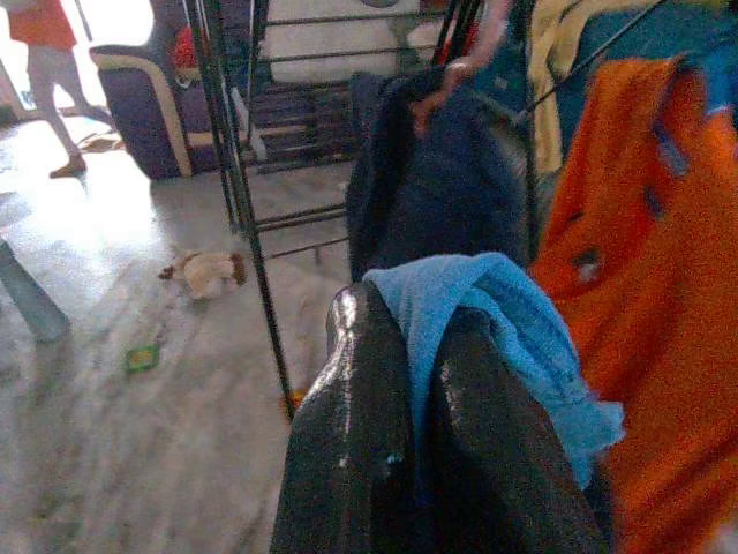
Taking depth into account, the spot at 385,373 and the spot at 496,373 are 1.5 centimeters apart.
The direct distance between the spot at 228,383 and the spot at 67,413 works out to 34.1 centimeters.
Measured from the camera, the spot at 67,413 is 101.2 centimeters away.
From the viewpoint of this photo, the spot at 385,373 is 6.5 centimeters away.
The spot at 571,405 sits 9.8 centimeters from the camera.
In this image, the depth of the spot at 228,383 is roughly 106.7 centimeters.
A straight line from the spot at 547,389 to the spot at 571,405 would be 0.7 centimeters long.
